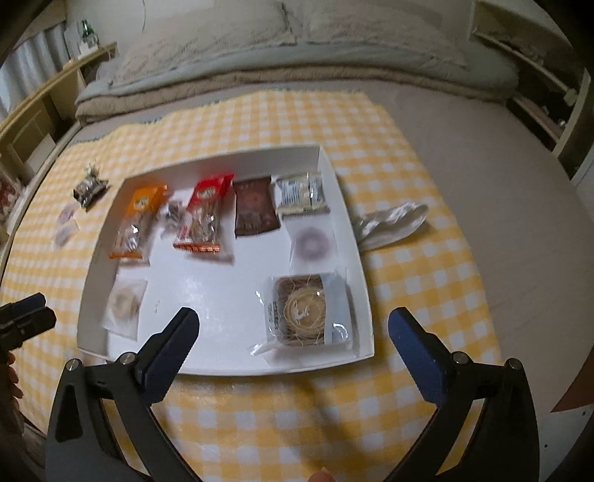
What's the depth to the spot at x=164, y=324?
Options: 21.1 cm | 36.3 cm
21.1 cm
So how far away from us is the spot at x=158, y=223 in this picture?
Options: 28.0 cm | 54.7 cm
28.0 cm
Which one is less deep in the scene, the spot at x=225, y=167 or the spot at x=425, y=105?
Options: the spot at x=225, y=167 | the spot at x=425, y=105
the spot at x=225, y=167
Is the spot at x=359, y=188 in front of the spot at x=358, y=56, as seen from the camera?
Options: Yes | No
Yes
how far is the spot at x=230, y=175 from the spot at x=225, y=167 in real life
1.4 cm
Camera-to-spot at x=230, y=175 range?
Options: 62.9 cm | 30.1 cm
30.1 cm
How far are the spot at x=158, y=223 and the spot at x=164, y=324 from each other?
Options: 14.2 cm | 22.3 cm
14.2 cm
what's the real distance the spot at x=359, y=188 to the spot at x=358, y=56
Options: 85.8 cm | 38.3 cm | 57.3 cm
57.3 cm
